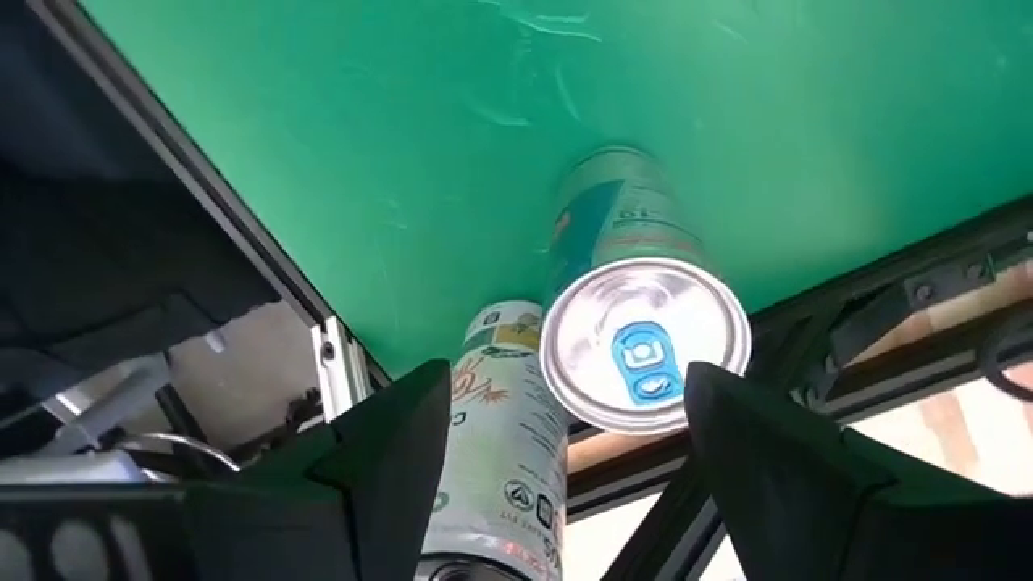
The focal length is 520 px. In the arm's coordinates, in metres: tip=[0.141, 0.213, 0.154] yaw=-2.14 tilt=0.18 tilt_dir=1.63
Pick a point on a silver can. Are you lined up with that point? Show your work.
Silver can: pixel (644, 346)
Going straight down, the gripper lands at: (580, 322)
Gap right in the picture ≈ 0.016 m
Gap up in the picture ≈ -0.005 m
Picture right, in the arm's axes = (cos(yaw), sin(yaw)) = (cos(-2.14), sin(-2.14)) = (-0.539, -0.842)
Picture up, in the arm's axes = (-sin(yaw), cos(yaw)) = (0.842, -0.539)
Move = gap right · picture right + gap up · picture up = 0.016 · (-0.539, -0.842) + (-0.005) · (0.842, -0.539) = (-0.013, -0.011) m
Target = tip + move = (0.141, 0.213) + (-0.013, -0.011) = (0.128, 0.202) m
Length of the move = √((-0.013)² + (-0.011)²) = 0.017 m
Lined up (within 0.02 m)? 0.017 < 0.02, so yes
